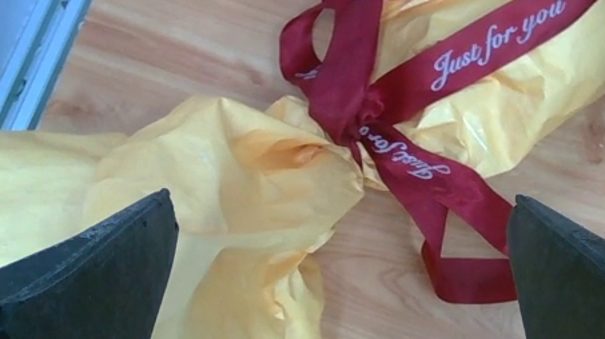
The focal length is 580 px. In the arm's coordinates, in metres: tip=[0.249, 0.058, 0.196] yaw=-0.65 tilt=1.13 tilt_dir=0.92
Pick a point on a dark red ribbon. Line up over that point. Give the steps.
Dark red ribbon: pixel (358, 110)
Going straight down, the gripper lands at: (342, 243)
Offset right in the picture ≈ 0.008 m
Offset up in the picture ≈ 0.061 m
Picture right, in the arm's axes = (cos(yaw), sin(yaw)) = (cos(-0.65), sin(-0.65)) = (0.796, -0.605)
Picture up, in the arm's axes = (-sin(yaw), cos(yaw)) = (0.605, 0.796)
Move = offset right × picture right + offset up × picture up = 0.008 × (0.796, -0.605) + 0.061 × (0.605, 0.796) = (0.043, 0.044) m
Target = tip + move = (0.249, 0.058) + (0.043, 0.044) = (0.292, 0.102) m
Distance to move = √(0.043² + 0.044²) = 0.062 m
Already lined up (within 0.02 m)? 0.062 ≥ 0.02, so no
